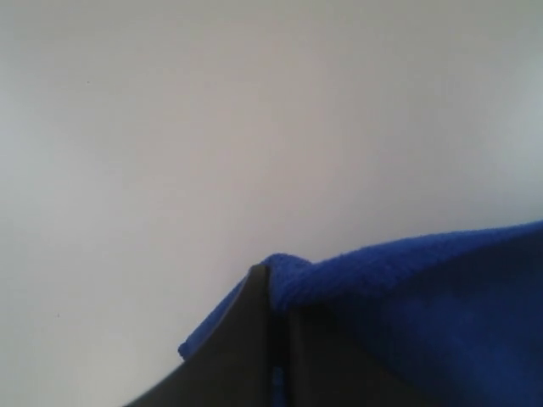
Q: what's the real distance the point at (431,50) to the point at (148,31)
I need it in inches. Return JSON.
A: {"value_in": 8.0}
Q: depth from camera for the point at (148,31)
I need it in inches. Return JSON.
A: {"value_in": 12.2}
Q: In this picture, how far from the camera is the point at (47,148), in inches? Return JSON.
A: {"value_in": 10.3}
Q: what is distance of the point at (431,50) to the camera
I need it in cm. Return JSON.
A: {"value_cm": 29.2}
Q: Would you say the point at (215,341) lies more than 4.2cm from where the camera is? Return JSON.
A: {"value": true}
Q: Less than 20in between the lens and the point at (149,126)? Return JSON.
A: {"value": true}
